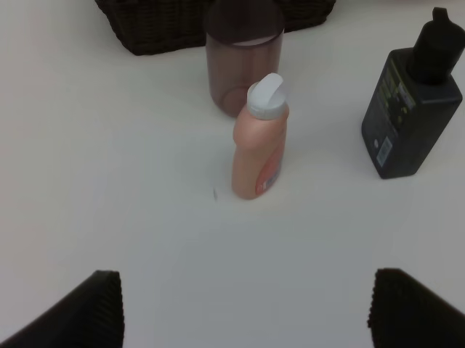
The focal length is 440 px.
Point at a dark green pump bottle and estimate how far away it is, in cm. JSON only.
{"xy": [413, 108], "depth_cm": 32.8}
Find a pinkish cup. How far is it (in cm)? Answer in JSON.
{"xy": [243, 58], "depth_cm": 36.9}
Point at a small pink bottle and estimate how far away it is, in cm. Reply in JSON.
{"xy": [259, 145], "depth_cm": 32.5}
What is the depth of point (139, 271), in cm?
35.9
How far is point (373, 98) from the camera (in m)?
0.40
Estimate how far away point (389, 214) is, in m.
0.40
